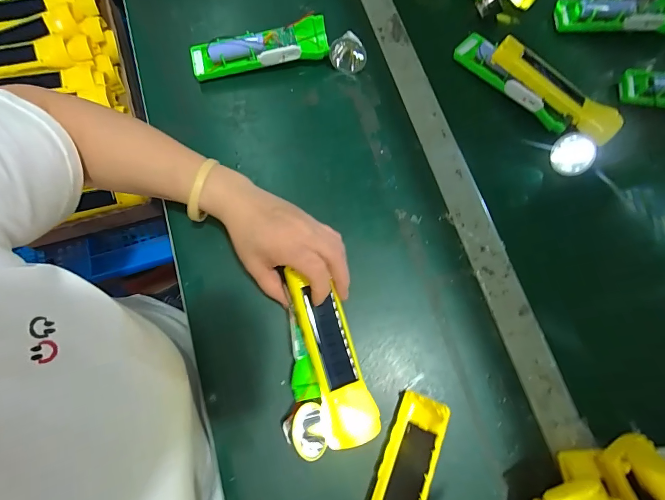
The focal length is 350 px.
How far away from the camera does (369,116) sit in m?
0.420

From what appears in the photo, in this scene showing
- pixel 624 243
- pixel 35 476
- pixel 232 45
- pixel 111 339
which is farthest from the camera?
pixel 624 243

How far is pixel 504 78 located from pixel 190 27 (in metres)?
0.413

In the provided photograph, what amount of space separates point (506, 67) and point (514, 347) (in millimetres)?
317

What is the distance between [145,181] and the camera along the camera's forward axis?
12.83 inches

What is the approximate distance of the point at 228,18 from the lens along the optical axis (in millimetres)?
482

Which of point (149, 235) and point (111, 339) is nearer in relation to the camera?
point (111, 339)

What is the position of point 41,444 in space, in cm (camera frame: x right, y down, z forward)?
(-14.6, 9.7, 17.6)

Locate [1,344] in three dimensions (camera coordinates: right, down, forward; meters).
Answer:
(-0.168, 0.048, 0.179)

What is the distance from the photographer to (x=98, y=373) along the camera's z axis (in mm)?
212

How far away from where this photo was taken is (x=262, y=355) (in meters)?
0.352

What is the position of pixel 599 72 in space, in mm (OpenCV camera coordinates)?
(421, -279, 555)

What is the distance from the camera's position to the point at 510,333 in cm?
35.6

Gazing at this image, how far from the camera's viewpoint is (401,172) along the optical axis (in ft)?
1.321

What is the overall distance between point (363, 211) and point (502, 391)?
0.229m

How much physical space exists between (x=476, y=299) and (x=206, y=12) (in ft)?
1.674

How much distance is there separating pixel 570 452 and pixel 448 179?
0.957 ft

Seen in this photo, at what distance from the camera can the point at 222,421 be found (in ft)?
1.078

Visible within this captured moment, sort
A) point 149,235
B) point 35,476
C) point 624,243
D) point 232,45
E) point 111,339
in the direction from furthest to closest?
point 624,243 > point 149,235 > point 232,45 > point 111,339 > point 35,476

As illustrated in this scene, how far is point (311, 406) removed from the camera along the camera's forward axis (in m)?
0.318

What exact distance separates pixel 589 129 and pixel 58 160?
52.8cm

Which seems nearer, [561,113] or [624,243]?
[561,113]

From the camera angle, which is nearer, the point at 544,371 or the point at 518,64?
the point at 544,371
